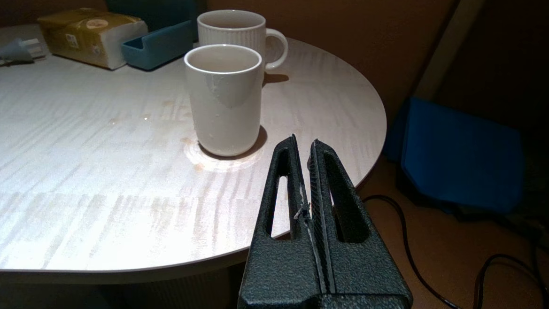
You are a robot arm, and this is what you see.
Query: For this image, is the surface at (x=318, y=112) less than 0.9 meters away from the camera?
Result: yes
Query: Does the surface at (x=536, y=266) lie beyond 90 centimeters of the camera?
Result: no
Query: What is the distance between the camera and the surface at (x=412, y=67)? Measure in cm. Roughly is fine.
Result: 79
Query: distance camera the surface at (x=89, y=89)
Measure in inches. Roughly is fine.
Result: 18
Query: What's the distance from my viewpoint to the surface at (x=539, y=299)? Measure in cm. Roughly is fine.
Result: 54
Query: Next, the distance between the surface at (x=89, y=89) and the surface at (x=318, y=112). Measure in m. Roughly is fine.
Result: 0.33
